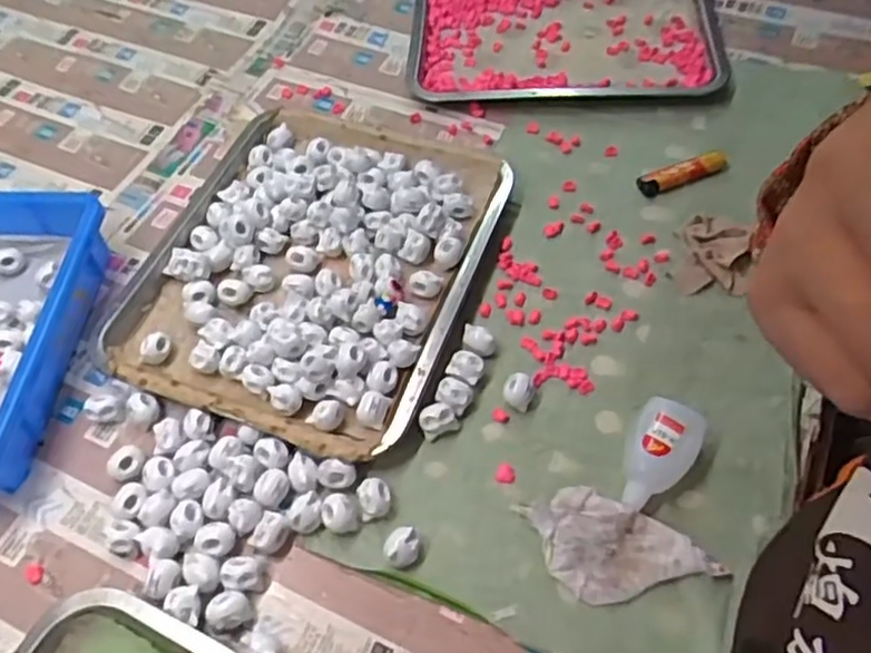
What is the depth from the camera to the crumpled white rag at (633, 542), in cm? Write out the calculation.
Edges: (512, 506), (730, 575)
True span across the line of sight ≈ 14.8 cm
Apparent span = √((730 - 512)² + (575 - 506)²) = 229 px
Focal length ≈ 730 px
Distance = focal length · true span / apparent span = 730 · 14.8 / 229 = 47.2 cm
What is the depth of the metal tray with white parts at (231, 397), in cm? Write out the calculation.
Edges: (372, 127), (246, 424)
True span across the line of sight ≈ 26.2 cm
Apparent span = √((372 - 246)² + (424 - 127)²) = 323 px
Distance = focal length · true span / apparent span = 730 · 26.2 / 323 = 59.2 cm
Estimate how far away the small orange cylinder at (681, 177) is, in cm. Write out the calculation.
Edges: (638, 189), (726, 157)
True span across the line of sight ≈ 8.2 cm
Apparent span = √((726 - 638)² + (189 - 157)²) = 94 px
Distance = focal length · true span / apparent span = 730 · 8.2 / 94 = 63.7 cm
